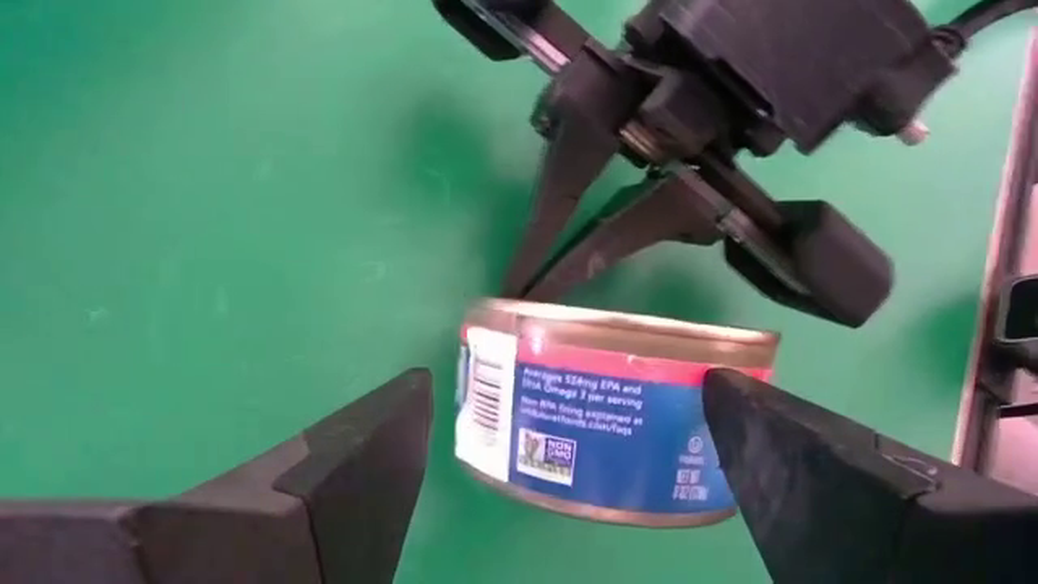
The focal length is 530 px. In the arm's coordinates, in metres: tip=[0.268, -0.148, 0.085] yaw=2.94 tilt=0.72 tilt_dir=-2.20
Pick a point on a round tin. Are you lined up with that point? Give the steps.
Round tin: at (617, 430)
Where the gripper would land if it went straight down: (572, 388)
Error right in the picture ~ 0.010 m
Error up in the picture ~ -0.008 m
Picture right, in the arm's axes = (cos(yaw), sin(yaw)) = (cos(2.94), sin(2.94)) = (-0.980, 0.200)
Picture up, in the arm's axes = (-sin(yaw), cos(yaw)) = (-0.200, -0.980)
Move = error right * picture right + error up * picture up = 0.010 * (-0.980, 0.200) + (-0.008) * (-0.200, -0.980) = (-0.008, 0.010) m
Target = tip + move = (0.268, -0.148) + (-0.008, 0.010) = (0.260, -0.138) m
Length of the move = sqrt((-0.008)**2 + 0.010**2) = 0.013 m
Lined up (within 0.02 m)? 0.013 < 0.02, so yes
